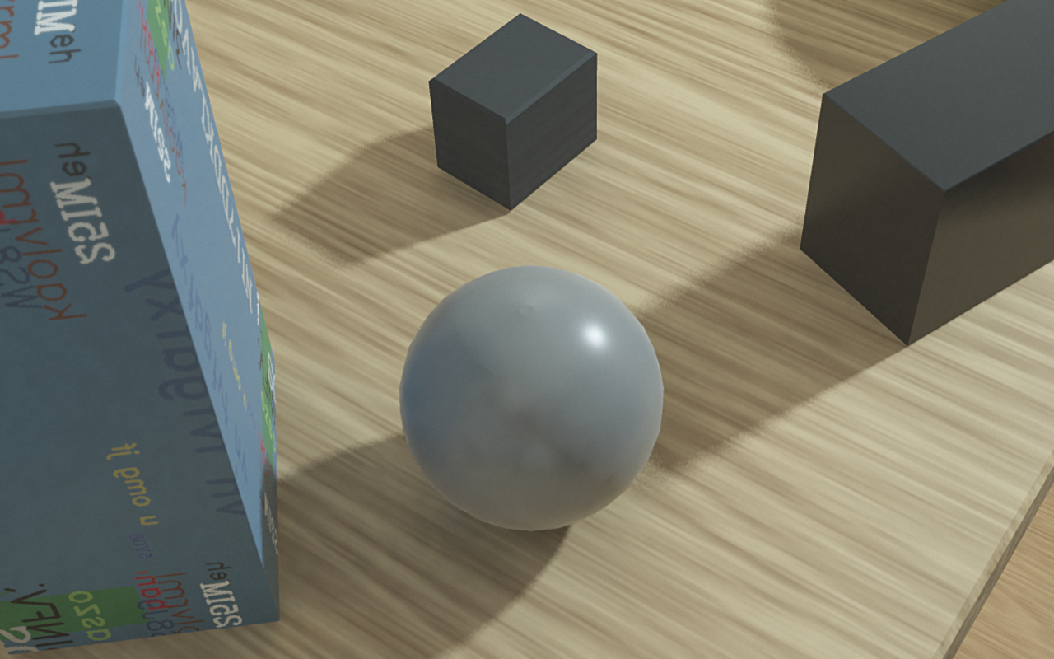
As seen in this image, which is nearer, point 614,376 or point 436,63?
point 614,376

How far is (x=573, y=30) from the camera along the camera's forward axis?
1.756 feet

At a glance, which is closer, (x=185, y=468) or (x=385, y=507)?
(x=185, y=468)

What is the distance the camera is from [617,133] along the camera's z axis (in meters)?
0.499

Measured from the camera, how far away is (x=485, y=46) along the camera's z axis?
1.546 ft

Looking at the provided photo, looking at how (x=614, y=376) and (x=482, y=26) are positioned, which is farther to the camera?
(x=482, y=26)

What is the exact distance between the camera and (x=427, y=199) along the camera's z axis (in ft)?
1.583

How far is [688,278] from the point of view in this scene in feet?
1.498

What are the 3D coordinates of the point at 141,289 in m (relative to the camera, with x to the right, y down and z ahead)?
(-0.073, -0.008, 0.289)

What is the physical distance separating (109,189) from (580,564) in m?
0.174

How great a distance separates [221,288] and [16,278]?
0.072 m

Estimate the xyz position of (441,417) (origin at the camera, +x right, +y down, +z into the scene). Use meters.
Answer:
(-0.020, 0.021, 0.362)

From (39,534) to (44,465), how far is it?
2.6 cm

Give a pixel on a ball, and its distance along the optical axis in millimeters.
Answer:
(531, 398), 354 millimeters

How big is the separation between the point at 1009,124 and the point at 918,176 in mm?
31

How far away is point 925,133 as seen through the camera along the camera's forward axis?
404mm

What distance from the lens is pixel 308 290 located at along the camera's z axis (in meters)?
0.459

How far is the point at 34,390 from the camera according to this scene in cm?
30.7
